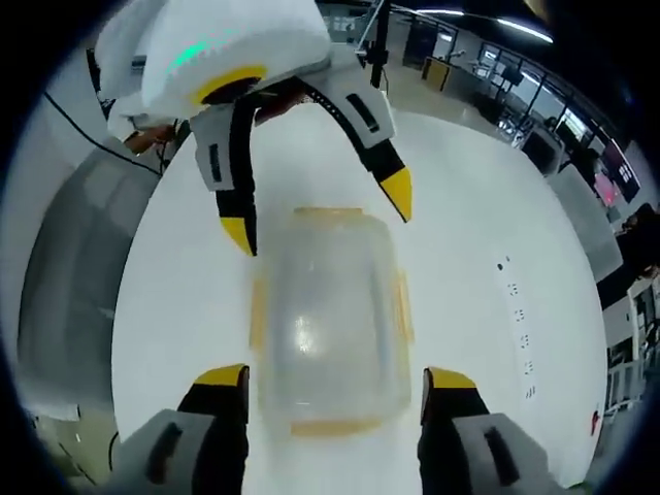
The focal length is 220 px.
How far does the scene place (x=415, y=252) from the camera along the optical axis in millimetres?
266

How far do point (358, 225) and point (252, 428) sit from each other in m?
0.272

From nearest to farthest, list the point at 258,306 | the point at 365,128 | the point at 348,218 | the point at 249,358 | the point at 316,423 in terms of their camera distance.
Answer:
the point at 365,128 → the point at 316,423 → the point at 249,358 → the point at 258,306 → the point at 348,218

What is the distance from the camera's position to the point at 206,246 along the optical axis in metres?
0.250

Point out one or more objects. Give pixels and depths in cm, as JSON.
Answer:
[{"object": "table", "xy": [474, 206], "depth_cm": 32.1}, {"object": "container", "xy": [325, 320], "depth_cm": 22.1}]

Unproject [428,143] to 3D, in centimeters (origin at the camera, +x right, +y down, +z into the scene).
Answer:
(21.9, -27.1, 40.1)

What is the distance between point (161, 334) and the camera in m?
0.192

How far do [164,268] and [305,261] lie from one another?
198 millimetres

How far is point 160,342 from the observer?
188 mm

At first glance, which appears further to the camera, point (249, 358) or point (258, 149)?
point (258, 149)

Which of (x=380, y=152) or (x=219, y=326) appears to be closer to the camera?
(x=380, y=152)

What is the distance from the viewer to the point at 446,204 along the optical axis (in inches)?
12.30

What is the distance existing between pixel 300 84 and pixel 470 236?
0.313 m

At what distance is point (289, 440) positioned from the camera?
0.159 m

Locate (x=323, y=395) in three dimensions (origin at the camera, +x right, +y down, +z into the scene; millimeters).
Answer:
(-8, 130, 185)

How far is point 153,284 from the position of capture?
0.219m

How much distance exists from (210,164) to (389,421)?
27.2 cm

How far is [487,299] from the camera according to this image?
241mm
